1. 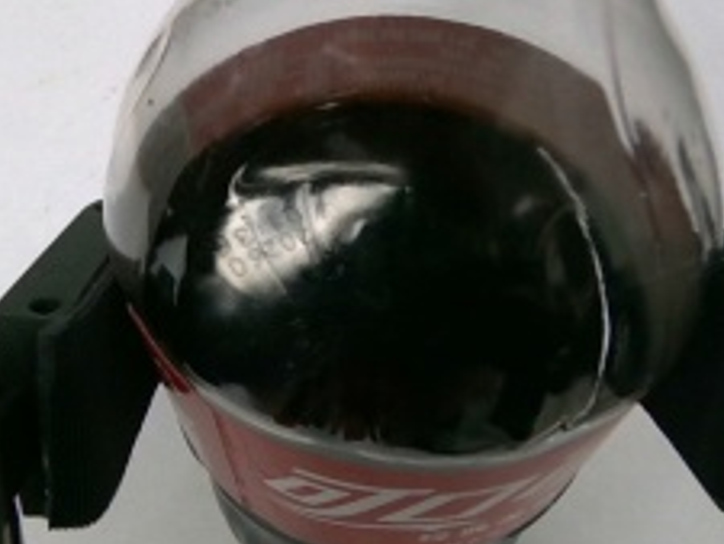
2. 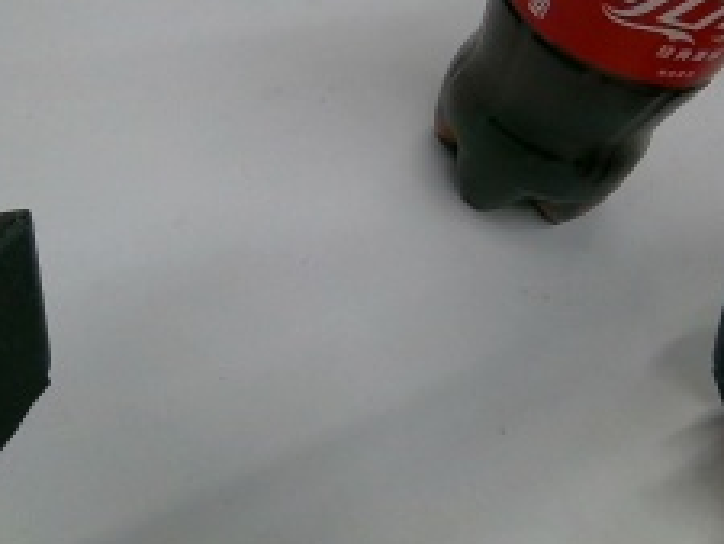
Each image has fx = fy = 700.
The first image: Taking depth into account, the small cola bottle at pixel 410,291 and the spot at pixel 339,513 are 3 cm apart.
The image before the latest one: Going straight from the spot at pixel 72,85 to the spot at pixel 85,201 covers 5 cm.
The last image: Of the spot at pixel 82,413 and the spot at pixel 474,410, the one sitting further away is the spot at pixel 474,410.
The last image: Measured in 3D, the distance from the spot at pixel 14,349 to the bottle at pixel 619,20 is 14 cm.
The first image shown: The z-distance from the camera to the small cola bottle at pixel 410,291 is 7 cm.
